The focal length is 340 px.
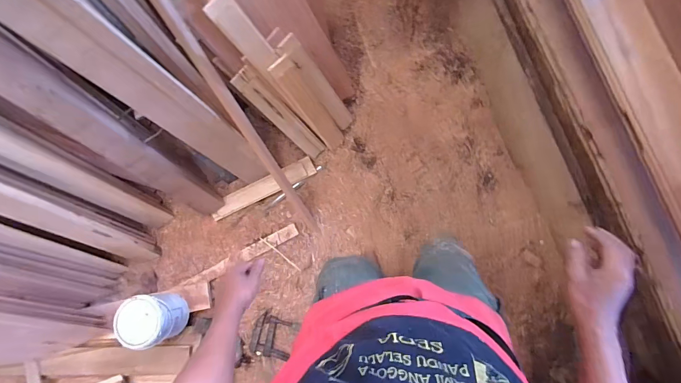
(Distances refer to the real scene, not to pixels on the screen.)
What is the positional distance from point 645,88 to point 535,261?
0.905 metres

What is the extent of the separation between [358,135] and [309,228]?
17.56 inches

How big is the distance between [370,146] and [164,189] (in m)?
0.889

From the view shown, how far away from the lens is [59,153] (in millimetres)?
1247

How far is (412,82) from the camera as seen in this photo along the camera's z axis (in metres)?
1.432

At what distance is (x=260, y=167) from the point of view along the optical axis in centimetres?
147.7

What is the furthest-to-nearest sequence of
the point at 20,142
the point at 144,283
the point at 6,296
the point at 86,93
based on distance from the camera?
the point at 144,283
the point at 6,296
the point at 20,142
the point at 86,93

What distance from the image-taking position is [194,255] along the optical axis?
1.613m

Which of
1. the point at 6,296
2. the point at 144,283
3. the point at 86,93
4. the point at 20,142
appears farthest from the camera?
the point at 144,283

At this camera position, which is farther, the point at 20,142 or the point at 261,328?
the point at 261,328

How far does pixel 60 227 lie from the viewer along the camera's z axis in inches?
54.65

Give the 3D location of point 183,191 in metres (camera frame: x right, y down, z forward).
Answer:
(-0.667, -0.001, 1.464)

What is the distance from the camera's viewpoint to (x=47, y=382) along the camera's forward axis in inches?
63.26

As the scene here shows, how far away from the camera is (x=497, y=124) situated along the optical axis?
1.374m

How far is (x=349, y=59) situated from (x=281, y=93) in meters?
0.514

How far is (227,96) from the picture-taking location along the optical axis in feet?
3.597

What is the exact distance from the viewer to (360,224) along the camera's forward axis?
1.460 m

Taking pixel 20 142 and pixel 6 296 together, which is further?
pixel 6 296

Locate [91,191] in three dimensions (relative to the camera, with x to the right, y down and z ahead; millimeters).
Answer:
(-1018, -1, 1406)

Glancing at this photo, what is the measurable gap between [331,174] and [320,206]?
5.77 inches

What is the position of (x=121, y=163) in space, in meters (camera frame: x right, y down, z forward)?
(-0.753, -0.097, 1.185)

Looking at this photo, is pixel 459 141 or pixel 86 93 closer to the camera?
pixel 86 93

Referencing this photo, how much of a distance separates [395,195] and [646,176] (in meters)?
0.892
